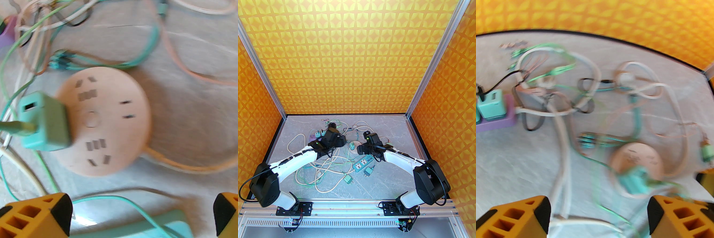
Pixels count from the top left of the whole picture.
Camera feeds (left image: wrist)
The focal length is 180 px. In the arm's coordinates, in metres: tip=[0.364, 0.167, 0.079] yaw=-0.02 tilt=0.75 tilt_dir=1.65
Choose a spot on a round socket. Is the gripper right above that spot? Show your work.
Round socket: at (115, 135)
Where the gripper would land: (148, 182)
Offset right in the image ≈ -0.026 m
Offset up in the image ≈ 0.042 m
Image right, in the arm's axes = (cos(yaw), sin(yaw)) = (cos(-0.02), sin(-0.02)) = (1.000, -0.020)
Image up, in the arm's axes = (-sin(yaw), cos(yaw)) = (0.020, 1.000)
Move = offset right * image right + offset up * image up = -0.026 * (1.000, -0.020) + 0.042 * (0.020, 1.000) = (-0.025, 0.043) m
New position = tip + move = (0.364, 0.167) + (-0.025, 0.043) = (0.339, 0.210) m
Length of the move = sqrt((-0.025)^2 + 0.043^2) = 0.050 m
Lined up (within 0.02 m)? 0.050 >= 0.02, so no
